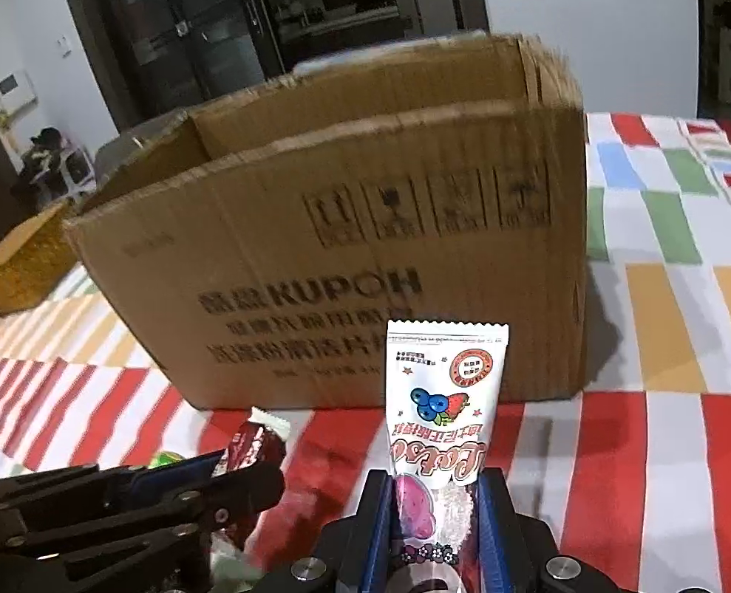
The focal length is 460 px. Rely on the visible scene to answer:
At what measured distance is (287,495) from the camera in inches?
8.47

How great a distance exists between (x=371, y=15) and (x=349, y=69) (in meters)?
3.22

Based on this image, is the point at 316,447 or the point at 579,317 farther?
the point at 316,447

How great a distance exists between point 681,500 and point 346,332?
6.64 inches

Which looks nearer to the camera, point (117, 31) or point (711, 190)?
point (711, 190)

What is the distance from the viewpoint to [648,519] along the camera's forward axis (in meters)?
0.15

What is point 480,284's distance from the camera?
0.17 meters

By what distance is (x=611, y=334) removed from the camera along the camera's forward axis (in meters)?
0.23

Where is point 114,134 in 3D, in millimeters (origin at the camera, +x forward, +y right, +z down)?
(1766, -1156, -766)

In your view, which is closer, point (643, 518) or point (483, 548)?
point (483, 548)

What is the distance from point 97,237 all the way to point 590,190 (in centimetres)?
36.4

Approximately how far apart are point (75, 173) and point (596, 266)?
228.8 centimetres

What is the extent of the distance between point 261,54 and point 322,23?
2106mm

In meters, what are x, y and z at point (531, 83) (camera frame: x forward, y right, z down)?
(0.225, 0.087, -0.123)

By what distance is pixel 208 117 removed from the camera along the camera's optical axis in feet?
0.96

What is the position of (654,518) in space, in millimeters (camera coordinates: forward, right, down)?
(147, 121, 92)

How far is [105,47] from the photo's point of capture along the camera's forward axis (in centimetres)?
153.3

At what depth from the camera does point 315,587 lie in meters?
0.07

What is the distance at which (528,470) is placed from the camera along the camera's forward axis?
0.19 m

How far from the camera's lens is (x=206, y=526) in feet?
0.41

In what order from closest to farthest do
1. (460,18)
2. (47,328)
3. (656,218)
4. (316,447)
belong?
(316,447) → (656,218) → (47,328) → (460,18)

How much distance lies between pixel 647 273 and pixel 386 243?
20.2cm

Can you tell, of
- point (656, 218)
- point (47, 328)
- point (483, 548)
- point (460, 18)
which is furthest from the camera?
point (460, 18)
